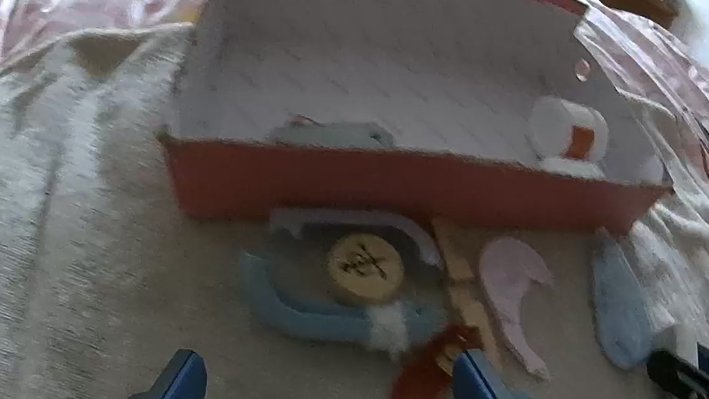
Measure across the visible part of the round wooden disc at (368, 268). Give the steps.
Real size ≈ 3.0 cm
Endpoints: (328, 268), (403, 268)
Apparent size = 403 - 328 = 75 px
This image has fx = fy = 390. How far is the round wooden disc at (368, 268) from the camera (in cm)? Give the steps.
Depth = focal length × real size / apparent size = 390 × 3.0 / 75 = 15.6 cm
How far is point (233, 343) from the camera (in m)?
0.143
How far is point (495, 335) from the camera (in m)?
0.159
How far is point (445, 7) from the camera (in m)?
0.236
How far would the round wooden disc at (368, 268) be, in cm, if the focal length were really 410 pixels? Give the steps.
Depth = focal length × real size / apparent size = 410 × 3.0 / 75 = 16.4 cm
